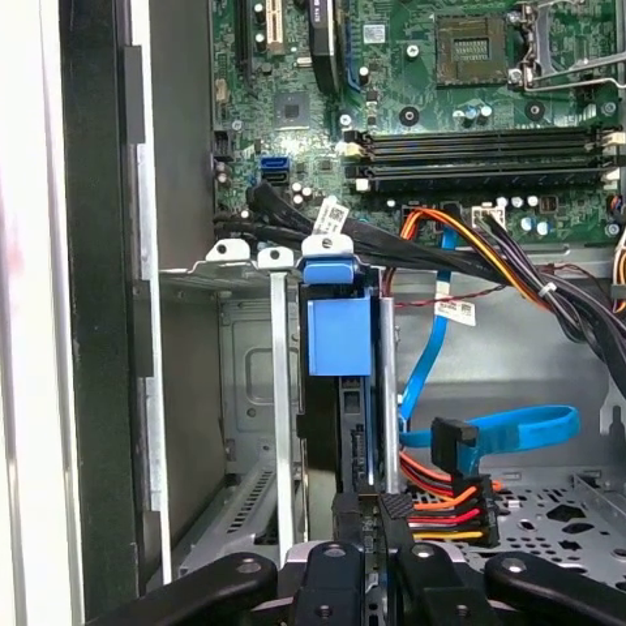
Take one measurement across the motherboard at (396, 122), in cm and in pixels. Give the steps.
Physical span ≈ 24.2 cm
Endpoints: (215, 122), (618, 122)
Span in pixels = 618 − 215 = 403 px
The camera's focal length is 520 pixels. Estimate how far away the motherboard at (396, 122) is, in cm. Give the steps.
Depth = focal length × physical span ÷ span in pixels = 520 × 24.2 ÷ 403 = 31.2 cm
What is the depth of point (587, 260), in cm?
31.6
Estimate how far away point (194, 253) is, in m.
0.264
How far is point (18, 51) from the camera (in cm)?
34.4
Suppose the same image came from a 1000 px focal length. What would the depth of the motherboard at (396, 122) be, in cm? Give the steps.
Depth = focal length × physical span ÷ span in pixels = 1000 × 24.2 ÷ 403 = 60.0 cm
